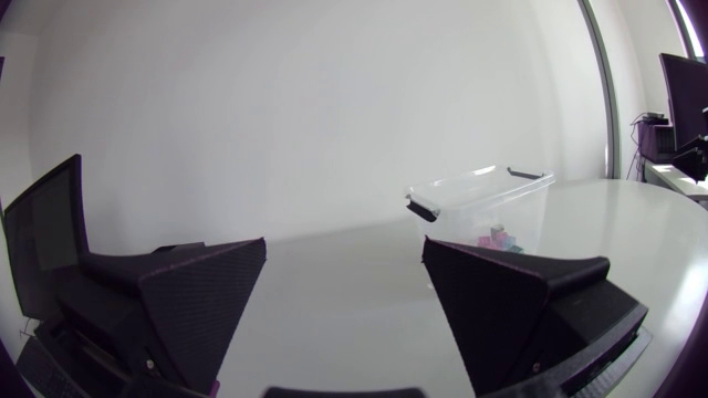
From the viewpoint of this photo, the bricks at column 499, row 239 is 0.370 m away.
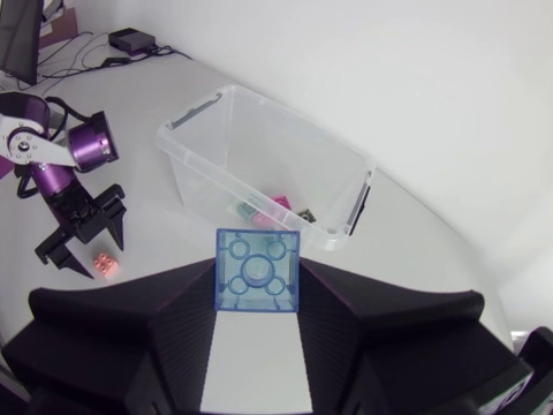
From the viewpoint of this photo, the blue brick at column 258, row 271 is 0.100 m away.
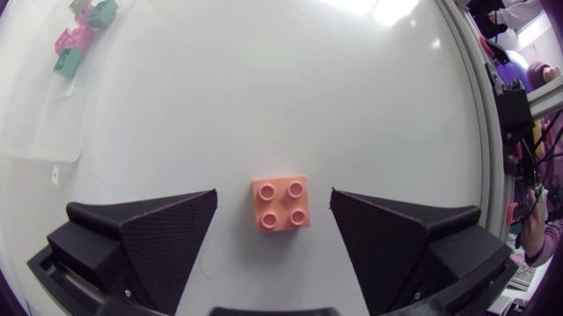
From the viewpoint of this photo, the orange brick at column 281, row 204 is 0.108 m away.
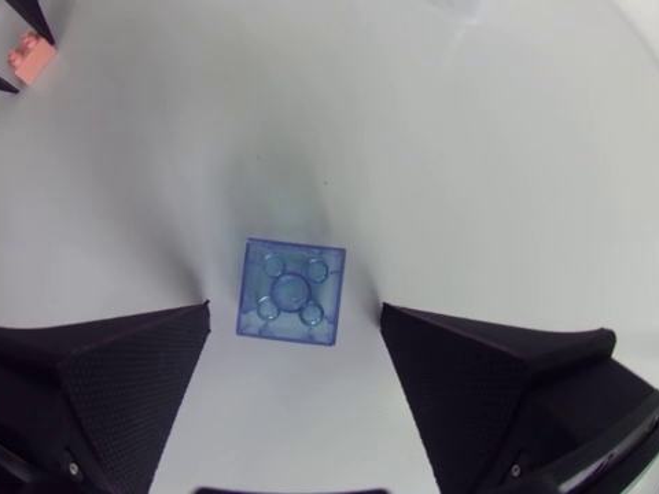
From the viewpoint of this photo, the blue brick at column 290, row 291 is 0.115 m away.
